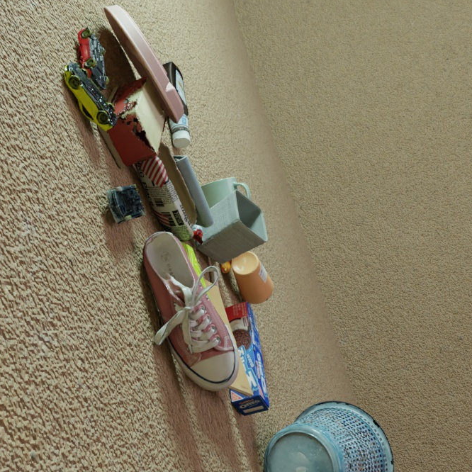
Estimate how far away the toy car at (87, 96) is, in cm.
90.5
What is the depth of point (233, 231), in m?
1.212
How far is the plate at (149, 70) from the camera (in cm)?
111.3
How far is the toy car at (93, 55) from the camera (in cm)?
96.6
